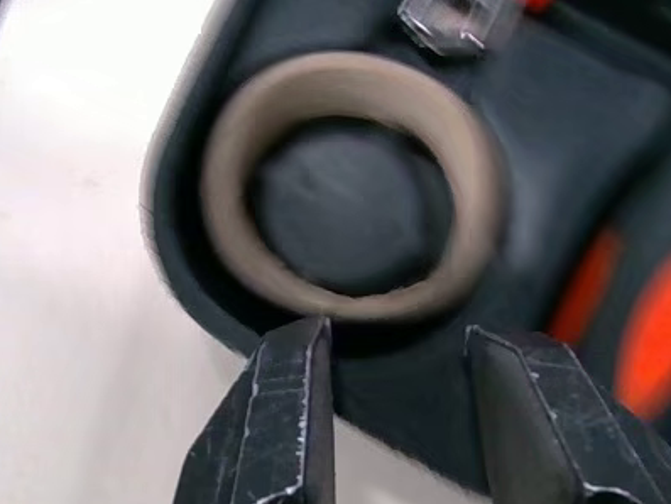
<question>Before the grasp: does the greyish tape roll at (323, 85) fit within a 66 millimetres grip aperture?</question>
<answer>yes</answer>
<question>Checking: how far is the greyish tape roll at (323, 85) from my camera right now?</question>
<answer>I'd estimate 113 millimetres.</answer>
